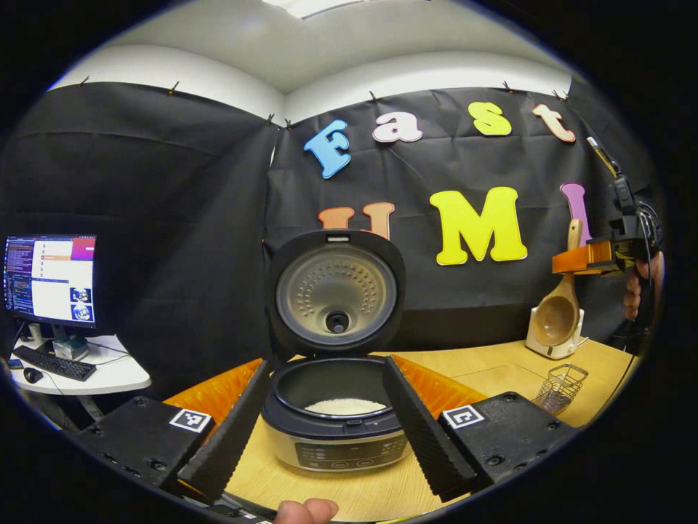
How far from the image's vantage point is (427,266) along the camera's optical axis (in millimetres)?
768

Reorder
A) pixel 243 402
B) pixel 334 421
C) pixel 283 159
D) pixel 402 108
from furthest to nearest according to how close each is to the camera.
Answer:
pixel 283 159 > pixel 402 108 > pixel 334 421 > pixel 243 402

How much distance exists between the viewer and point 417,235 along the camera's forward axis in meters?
0.792

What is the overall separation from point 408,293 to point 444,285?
13.1 centimetres

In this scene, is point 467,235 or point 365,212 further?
point 365,212

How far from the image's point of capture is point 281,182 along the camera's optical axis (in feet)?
3.295

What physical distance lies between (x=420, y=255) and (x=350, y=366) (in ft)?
1.738

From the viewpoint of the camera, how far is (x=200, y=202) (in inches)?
29.47

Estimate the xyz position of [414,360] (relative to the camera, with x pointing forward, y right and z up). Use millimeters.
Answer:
(668, 220, -359)

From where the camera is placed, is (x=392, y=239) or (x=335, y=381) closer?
(x=335, y=381)

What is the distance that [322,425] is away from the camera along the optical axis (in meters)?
0.181

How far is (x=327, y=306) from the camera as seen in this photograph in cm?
37.3

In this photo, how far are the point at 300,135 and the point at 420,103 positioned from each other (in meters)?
0.639

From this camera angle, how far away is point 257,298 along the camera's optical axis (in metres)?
0.942

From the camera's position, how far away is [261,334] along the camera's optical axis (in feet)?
3.074

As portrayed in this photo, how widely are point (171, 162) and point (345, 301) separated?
87.7 centimetres

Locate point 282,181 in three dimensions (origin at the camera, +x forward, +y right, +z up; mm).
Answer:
(1005, -309, 436)

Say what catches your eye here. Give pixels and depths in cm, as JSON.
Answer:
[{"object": "rice cooker", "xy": [333, 429], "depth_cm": 17.3}]
